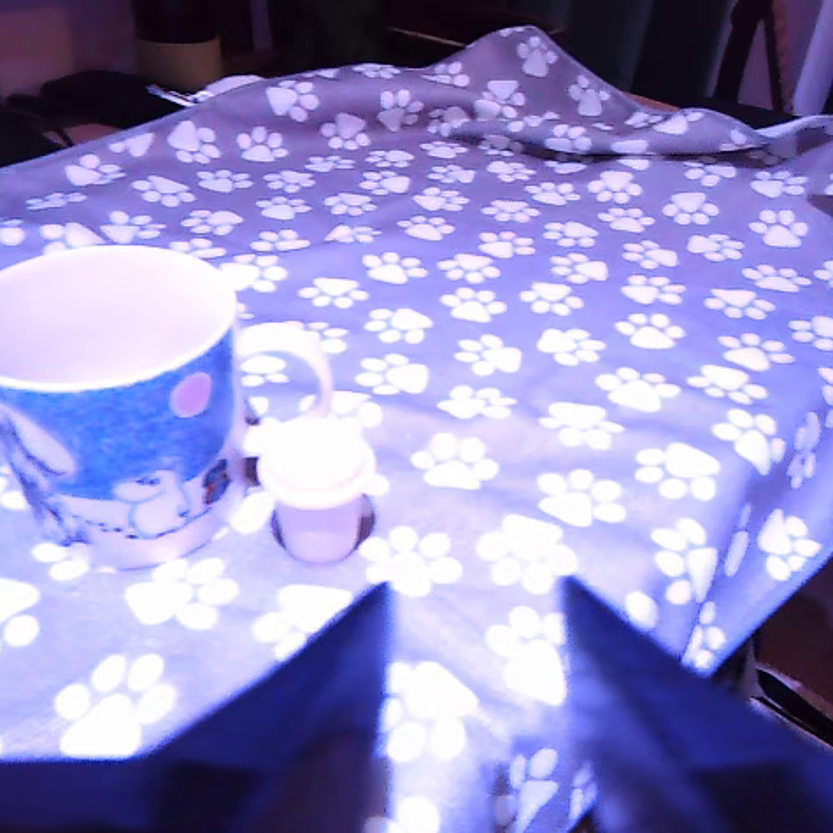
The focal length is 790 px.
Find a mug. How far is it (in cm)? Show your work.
Pixel: (95, 355)
Edge pixels: (80, 249), (225, 519)
Apparent size = √((225 − 80)² + (519 − 249)²) = 306 px
True size ≈ 10.4 cm
Distance from the camera = focal length × true size ÷ apparent size = 790 × 10.4 ÷ 306 = 26.8 cm
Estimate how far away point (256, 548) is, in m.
0.28
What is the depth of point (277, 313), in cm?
39.3
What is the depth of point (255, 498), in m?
0.29
